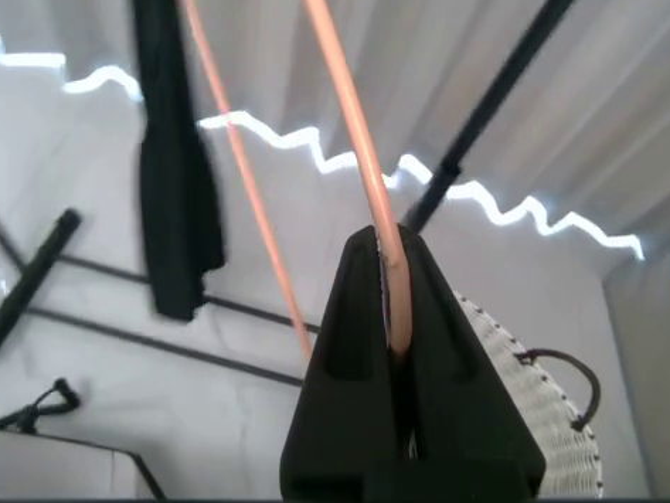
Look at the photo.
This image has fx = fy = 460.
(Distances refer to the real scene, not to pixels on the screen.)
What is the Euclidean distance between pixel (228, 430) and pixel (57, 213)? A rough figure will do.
Roughly 701 millimetres.

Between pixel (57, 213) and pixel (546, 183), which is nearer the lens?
Pixel (57, 213).

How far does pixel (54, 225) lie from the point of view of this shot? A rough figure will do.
Roughly 1126 millimetres.

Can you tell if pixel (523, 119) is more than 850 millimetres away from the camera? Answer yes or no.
Yes.

